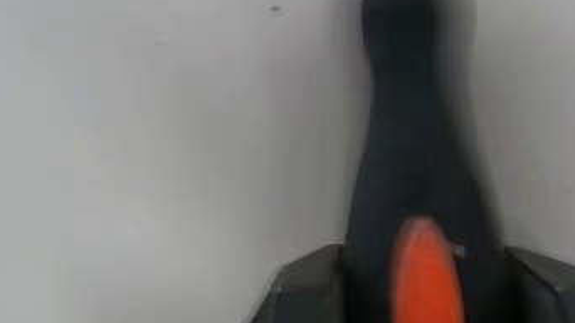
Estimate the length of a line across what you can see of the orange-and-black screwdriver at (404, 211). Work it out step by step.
Actual span ≈ 2.0 cm
Opposite edges: (350, 212), (488, 210)
Apparent span = √((488 − 350)² + (212 − 210)²) = 138 px
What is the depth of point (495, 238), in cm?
9.4
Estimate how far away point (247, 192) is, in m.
0.10
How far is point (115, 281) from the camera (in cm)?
10.9
